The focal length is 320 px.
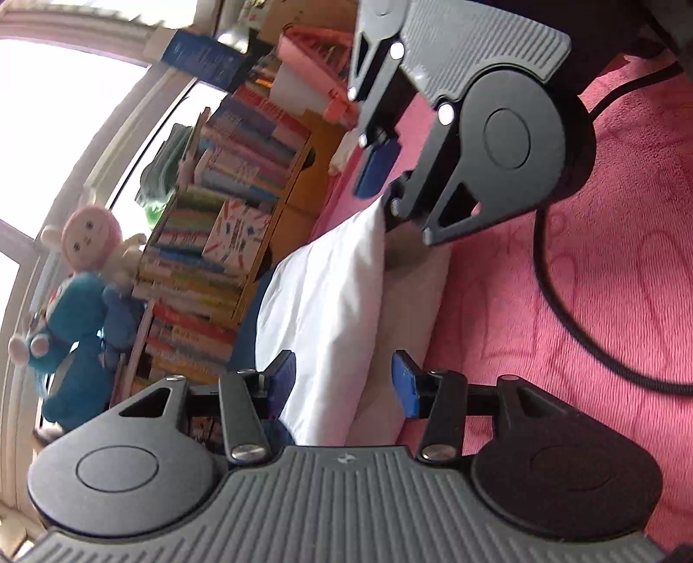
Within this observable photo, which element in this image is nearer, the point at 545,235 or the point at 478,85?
the point at 478,85

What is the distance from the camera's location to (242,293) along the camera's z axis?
1.772 feet

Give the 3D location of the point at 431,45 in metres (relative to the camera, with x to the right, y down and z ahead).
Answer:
(0.026, -0.070, 0.075)

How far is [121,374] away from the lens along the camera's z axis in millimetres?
446

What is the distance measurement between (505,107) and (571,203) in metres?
0.072

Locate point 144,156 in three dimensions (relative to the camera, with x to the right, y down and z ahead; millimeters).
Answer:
(-520, -318, 673)

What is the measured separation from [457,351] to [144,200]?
0.701 meters

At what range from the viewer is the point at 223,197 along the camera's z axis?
597 millimetres

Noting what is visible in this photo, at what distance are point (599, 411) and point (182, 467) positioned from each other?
0.112 meters

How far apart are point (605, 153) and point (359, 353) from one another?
144 mm

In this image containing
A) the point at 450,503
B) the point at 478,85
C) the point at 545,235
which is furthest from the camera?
the point at 545,235

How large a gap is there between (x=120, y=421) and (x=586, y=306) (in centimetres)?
14.5

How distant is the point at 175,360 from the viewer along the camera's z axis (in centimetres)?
49.6

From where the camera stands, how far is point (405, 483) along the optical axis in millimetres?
50

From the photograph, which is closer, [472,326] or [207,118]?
[472,326]

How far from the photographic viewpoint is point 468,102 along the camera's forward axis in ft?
0.242

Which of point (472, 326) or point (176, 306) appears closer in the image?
point (472, 326)

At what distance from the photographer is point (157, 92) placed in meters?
0.683

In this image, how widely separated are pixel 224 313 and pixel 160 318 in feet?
0.400

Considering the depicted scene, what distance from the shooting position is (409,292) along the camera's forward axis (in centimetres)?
16.3

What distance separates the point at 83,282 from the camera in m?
0.440

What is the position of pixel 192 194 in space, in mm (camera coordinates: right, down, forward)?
(-310, -173, 586)

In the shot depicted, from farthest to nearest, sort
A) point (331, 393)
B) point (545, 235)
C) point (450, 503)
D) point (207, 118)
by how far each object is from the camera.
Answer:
point (207, 118), point (331, 393), point (545, 235), point (450, 503)
